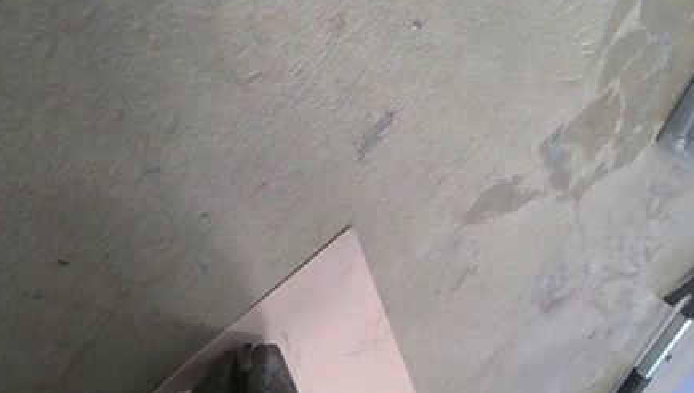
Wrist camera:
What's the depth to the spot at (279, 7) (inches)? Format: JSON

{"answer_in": 4.1}

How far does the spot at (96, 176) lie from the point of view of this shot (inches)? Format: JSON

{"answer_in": 3.8}

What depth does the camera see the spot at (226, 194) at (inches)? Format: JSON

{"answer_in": 4.6}

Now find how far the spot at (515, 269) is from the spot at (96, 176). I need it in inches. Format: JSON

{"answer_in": 6.2}

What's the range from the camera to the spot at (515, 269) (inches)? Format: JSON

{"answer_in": 8.8}

